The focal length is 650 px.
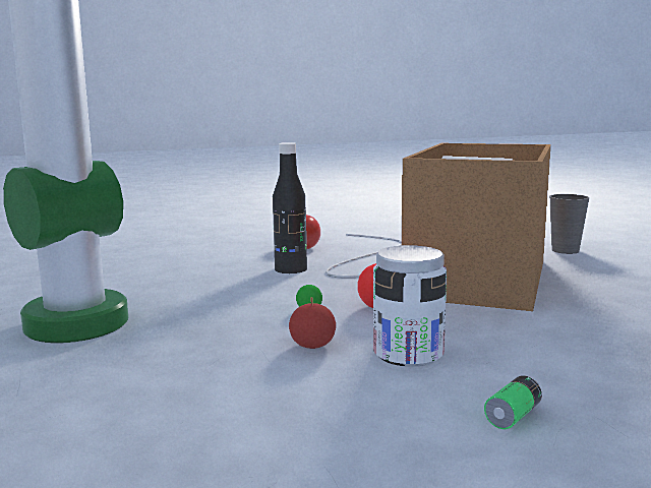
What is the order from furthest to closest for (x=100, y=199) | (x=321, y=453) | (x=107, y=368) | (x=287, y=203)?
(x=287, y=203), (x=100, y=199), (x=107, y=368), (x=321, y=453)

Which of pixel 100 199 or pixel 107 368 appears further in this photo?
pixel 100 199

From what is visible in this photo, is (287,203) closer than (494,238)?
No

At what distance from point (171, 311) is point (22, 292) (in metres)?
0.295

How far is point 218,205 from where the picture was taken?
1.887 metres

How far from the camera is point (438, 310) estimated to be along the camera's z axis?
759mm

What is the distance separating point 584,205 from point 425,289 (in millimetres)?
652

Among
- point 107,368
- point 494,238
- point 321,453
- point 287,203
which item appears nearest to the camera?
point 321,453

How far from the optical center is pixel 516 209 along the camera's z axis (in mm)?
929

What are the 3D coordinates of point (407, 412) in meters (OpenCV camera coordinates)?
(0.083, 0.171, 0.659)

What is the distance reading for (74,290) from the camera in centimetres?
87.1

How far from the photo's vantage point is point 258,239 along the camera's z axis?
1447 mm

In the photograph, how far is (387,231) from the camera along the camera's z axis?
151.1 cm

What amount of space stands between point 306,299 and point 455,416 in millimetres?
348

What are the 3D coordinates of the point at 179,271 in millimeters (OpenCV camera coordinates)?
(-269, 51, 1192)

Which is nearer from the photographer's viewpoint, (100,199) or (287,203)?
(100,199)

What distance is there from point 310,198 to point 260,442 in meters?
1.420

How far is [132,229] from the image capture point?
1577mm

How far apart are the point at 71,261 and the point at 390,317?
1.414ft

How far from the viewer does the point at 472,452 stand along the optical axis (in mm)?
584

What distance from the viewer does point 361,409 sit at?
2.189 ft

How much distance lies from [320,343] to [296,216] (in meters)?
0.384

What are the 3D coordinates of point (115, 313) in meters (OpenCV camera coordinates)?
(-0.289, 0.096, 0.890)
